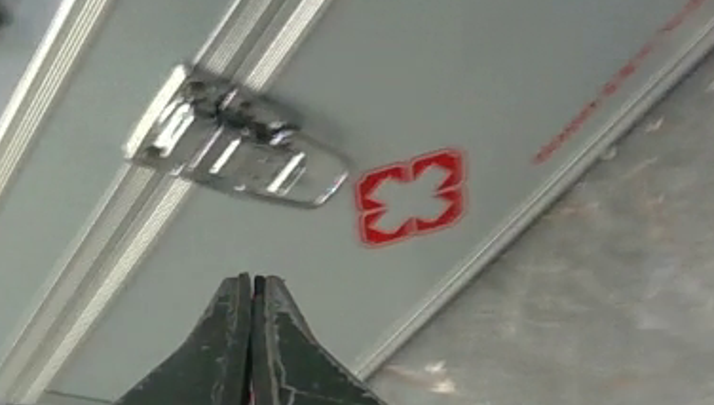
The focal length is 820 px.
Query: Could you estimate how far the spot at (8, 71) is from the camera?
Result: It's about 0.201 m away.
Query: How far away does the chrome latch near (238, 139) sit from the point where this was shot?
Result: Roughly 0.196 m.
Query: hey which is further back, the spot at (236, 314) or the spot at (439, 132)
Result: The spot at (439, 132), it's more distant.
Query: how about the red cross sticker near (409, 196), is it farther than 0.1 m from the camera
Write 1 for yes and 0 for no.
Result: 1
